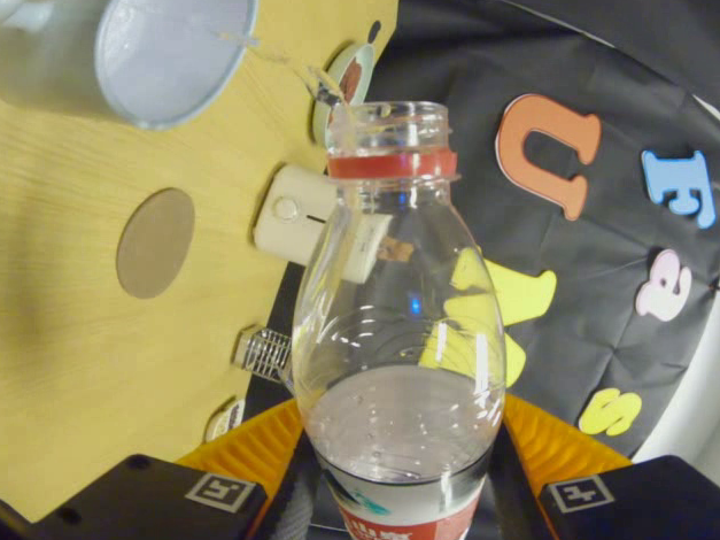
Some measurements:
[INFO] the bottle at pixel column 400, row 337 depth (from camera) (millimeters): 91
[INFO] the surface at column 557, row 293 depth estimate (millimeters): 849
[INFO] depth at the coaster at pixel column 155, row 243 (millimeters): 320
